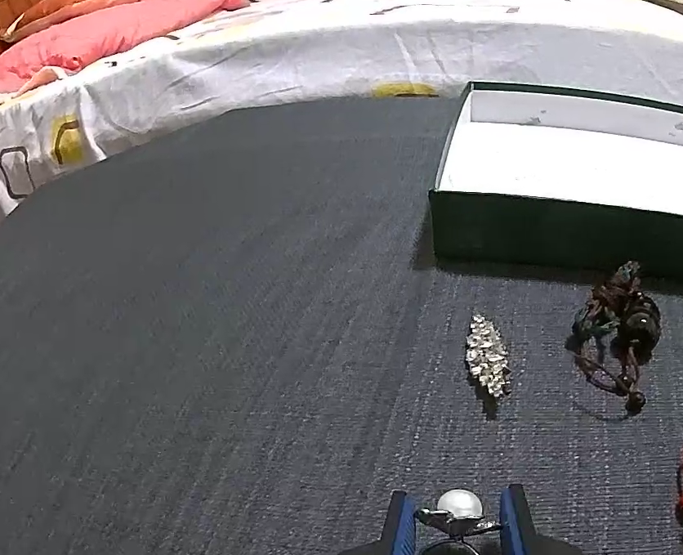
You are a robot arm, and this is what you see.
What is the Euclidean distance between the spot at (650, 43) and the spot at (292, 86)?
a: 17 inches b: 10 inches c: 31 inches d: 55 inches
=> a
What is the Euclidean distance between the spot at (337, 221) and the spot at (374, 497)?
a: 3 inches b: 7 inches
=> b
What is the Euclidean distance between the spot at (166, 279) and the spot at (274, 362)?
a: 13 inches b: 4 inches c: 7 inches
=> b
